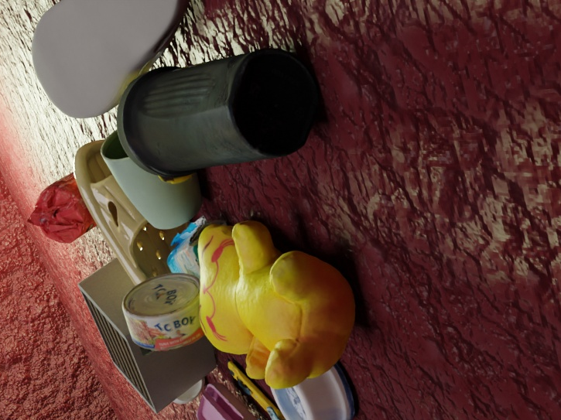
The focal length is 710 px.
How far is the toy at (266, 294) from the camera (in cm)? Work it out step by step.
Opposite edges: (265, 225), (266, 383)
Real size across the view ≈ 13.8 cm
Apparent size = √((266 − 265)² + (383 − 225)²) = 158 px
Distance = focal length × real size ÷ apparent size = 710 × 13.8 ÷ 158 = 62.0 cm
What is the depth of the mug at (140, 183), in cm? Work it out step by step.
Opposite edges: (100, 151), (201, 205)
Real size across the view ≈ 12.3 cm
Apparent size = √((201 − 100)² + (205 − 151)²) = 115 px
Distance = focal length × real size ÷ apparent size = 710 × 12.3 ÷ 115 = 75.9 cm
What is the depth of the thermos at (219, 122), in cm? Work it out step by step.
Opposite edges: (118, 132), (319, 92)
Real size across the view ≈ 16.3 cm
Apparent size = √((319 − 118)² + (132 − 92)²) = 205 px
Distance = focal length × real size ÷ apparent size = 710 × 16.3 ÷ 205 = 56.5 cm
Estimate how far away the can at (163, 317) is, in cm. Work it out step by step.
Opposite edges: (122, 312), (199, 312)
Real size across the view ≈ 7.7 cm
Apparent size = 199 − 122 = 77 px
Distance = focal length × real size ÷ apparent size = 710 × 7.7 ÷ 77 = 71.0 cm
